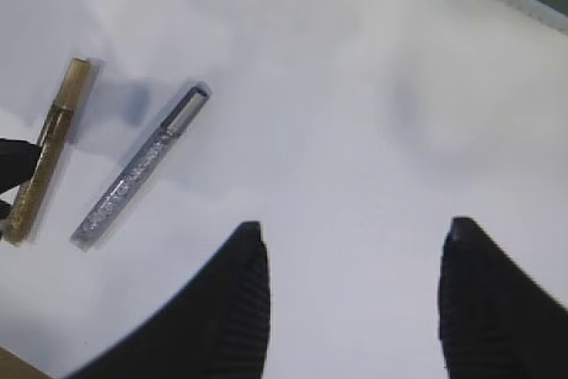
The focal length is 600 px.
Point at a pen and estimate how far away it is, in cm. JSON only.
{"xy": [128, 182], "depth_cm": 38.2}
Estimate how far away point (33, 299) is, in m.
0.408
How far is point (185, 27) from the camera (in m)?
0.386
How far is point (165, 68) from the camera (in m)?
0.389
